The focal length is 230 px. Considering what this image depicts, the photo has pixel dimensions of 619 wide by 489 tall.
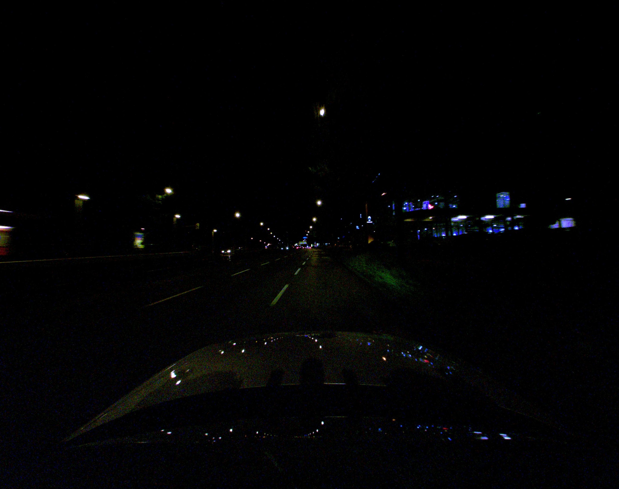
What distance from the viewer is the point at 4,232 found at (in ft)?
39.6

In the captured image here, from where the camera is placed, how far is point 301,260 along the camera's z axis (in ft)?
71.6

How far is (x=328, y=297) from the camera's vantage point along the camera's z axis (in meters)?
6.58

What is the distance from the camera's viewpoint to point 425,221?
48.7 meters

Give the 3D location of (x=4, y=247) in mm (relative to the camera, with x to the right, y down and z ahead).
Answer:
(-16159, 197, 12095)

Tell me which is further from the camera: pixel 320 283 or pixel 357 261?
pixel 357 261

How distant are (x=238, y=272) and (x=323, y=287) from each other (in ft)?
20.7

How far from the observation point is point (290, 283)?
906cm

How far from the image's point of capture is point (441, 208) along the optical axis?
36.6m

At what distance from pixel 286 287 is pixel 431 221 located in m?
45.7

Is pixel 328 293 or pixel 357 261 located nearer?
pixel 328 293

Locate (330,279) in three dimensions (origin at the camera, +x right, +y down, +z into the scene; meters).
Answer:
(0.72, 1.53, 9.83)

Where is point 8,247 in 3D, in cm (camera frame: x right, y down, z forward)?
(-1616, 20, 1227)

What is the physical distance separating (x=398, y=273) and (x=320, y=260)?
1420cm

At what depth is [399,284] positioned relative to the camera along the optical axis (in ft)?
21.0

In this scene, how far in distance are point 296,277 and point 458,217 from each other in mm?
44106

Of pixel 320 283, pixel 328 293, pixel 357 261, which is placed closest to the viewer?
pixel 328 293

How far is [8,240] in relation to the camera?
1224 cm

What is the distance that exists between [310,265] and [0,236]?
16.7 meters

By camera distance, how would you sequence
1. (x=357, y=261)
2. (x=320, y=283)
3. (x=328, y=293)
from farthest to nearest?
(x=357, y=261) > (x=320, y=283) > (x=328, y=293)

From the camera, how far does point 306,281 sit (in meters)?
9.53

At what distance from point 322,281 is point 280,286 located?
70.2 inches
